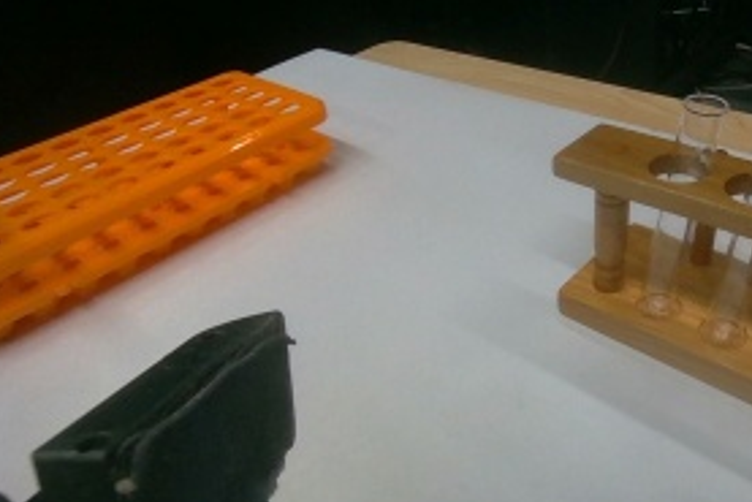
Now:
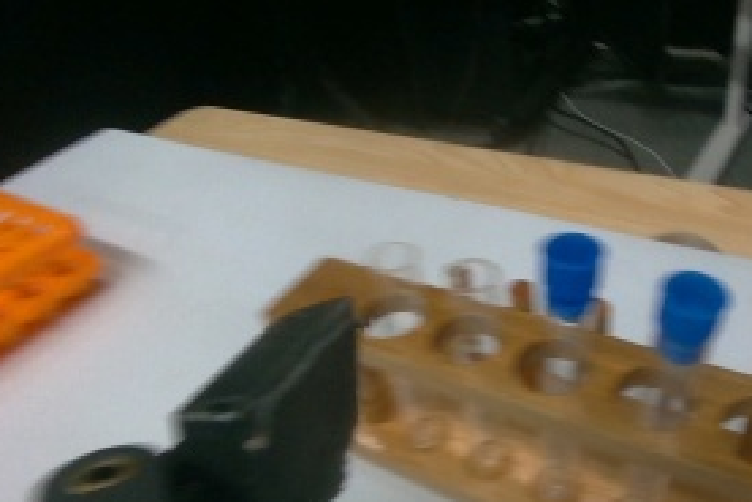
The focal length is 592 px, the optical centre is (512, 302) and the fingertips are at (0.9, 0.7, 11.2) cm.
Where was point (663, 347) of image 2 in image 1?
out of view
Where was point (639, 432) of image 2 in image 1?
out of view
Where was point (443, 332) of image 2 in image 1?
[729, 184]
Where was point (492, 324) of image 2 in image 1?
out of view
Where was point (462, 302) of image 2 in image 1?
[744, 162]
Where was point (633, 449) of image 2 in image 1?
out of view
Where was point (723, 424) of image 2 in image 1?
out of view
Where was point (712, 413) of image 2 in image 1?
out of view
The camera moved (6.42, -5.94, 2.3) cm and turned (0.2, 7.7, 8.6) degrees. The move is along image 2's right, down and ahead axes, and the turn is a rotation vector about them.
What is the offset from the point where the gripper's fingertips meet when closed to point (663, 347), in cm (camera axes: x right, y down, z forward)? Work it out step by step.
In image 1: out of view, so can't triangulate
Estimated depth ≈ 14.7 cm
Right of the camera = (x - centre x) · depth / focal length = (663 - 512) · 14.7 / 592 = 3.7 cm
Down from the camera = (y - centre y) · depth / focal length = (347 - 302) · 14.7 / 592 = 1.1 cm
Offset = (right, down, depth) - fingertips = (3.7, 1.1, 14.7) - (0.9, 0.7, 11.2) = (2.8, 0.4, 3.5) cm
Between the fingers? no
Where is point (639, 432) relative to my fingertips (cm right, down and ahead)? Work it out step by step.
In image 1: out of view, so can't triangulate
Estimated depth ≈ 15.5 cm
Right of the camera = (x - centre x) · depth / focal length = (639 - 512) · 15.5 / 592 = 3.3 cm
Down from the camera = (y - centre y) · depth / focal length = (432 - 302) · 15.5 / 592 = 3.4 cm
Offset = (right, down, depth) - fingertips = (3.3, 3.4, 15.5) - (0.9, 0.7, 11.2) = (2.4, 2.7, 4.3) cm
Between the fingers? no
